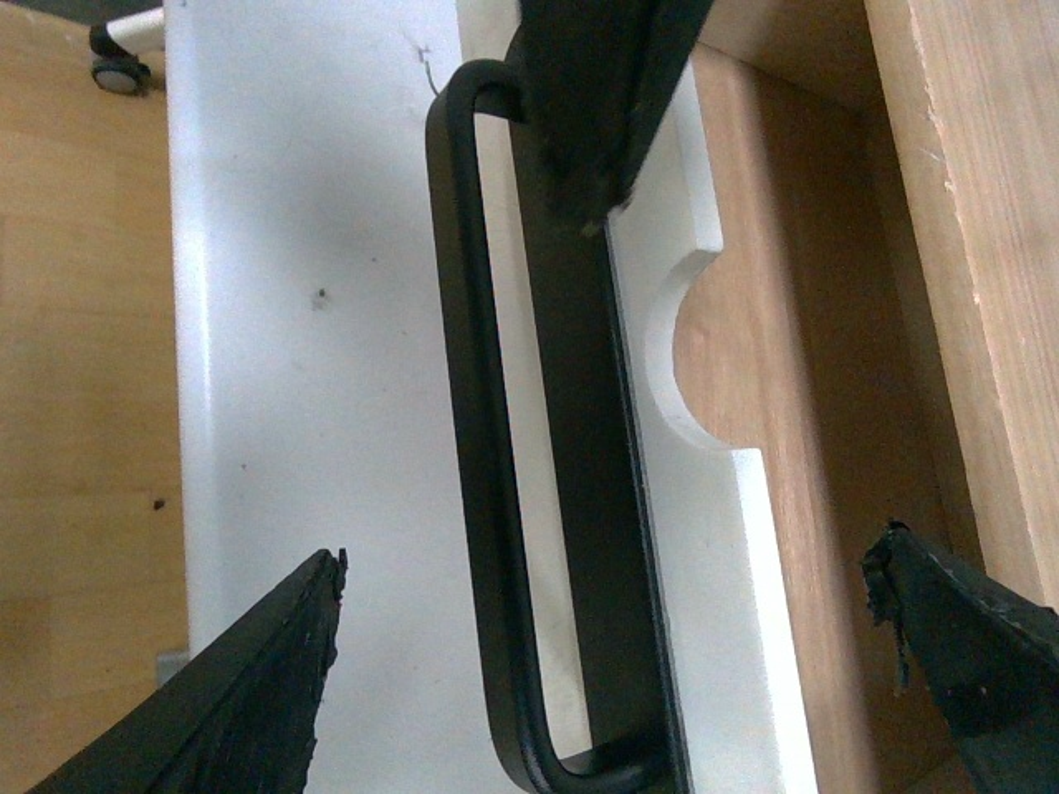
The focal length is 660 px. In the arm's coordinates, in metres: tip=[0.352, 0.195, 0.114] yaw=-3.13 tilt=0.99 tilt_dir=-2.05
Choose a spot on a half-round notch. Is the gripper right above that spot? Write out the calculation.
Half-round notch: pixel (695, 354)
Spot straight below the gripper: (244, 582)
Offset right in the picture: about 0.103 m
Offset up in the picture: about 0.077 m
Picture right, in the arm's axes = (cos(yaw), sin(yaw)) = (cos(-3.13), sin(-3.13)) = (-1.000, -0.012)
Picture up, in the arm's axes = (-sin(yaw), cos(yaw)) = (0.012, -1.000)
Move = offset right * picture right + offset up * picture up = 0.103 * (-1.000, -0.012) + 0.077 * (0.012, -1.000) = (-0.102, -0.078) m
Target = tip + move = (0.352, 0.195) + (-0.102, -0.078) = (0.250, 0.117) m
Length of the move = sqrt((-0.102)^2 + (-0.078)^2) = 0.128 m
Lined up (within 0.02 m)? 0.128 >= 0.02, so no
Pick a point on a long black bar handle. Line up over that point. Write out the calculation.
Long black bar handle: pixel (477, 449)
Spot straight below the gripper: (244, 582)
Offset right in the picture: about 0.003 m
Offset up in the picture: about 0.024 m
Picture right, in the arm's axes = (cos(yaw), sin(yaw)) = (cos(-3.13), sin(-3.13)) = (-1.000, -0.012)
Picture up, in the arm's axes = (-sin(yaw), cos(yaw)) = (0.012, -1.000)
Move = offset right * picture right + offset up * picture up = 0.003 * (-1.000, -0.012) + 0.024 * (0.012, -1.000) = (-0.003, -0.024) m
Target = tip + move = (0.352, 0.195) + (-0.003, -0.024) = (0.349, 0.171) m
Length of the move = sqrt((-0.003)^2 + (-0.024)^2) = 0.024 m
Lined up to begin with (within 0.02 m)? 0.024 >= 0.02, so no
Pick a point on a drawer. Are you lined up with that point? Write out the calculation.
Drawer: pixel (333, 331)
Spot straight below the gripper: (244, 582)
Offset right in the picture: about 0.022 m
Offset up in the picture: about 0.110 m
Picture right, in the arm's axes = (cos(yaw), sin(yaw)) = (cos(-3.13), sin(-3.13)) = (-1.000, -0.012)
Picture up, in the arm's axes = (-sin(yaw), cos(yaw)) = (0.012, -1.000)
Move = offset right * picture right + offset up * picture up = 0.022 * (-1.000, -0.012) + 0.110 * (0.012, -1.000) = (-0.021, -0.110) m
Target = tip + move = (0.352, 0.195) + (-0.021, -0.110) = (0.331, 0.085) m
Length of the move = sqrt((-0.021)^2 + (-0.110)^2) = 0.112 m
Lined up (within 0.02 m)? 0.112 >= 0.02, so no
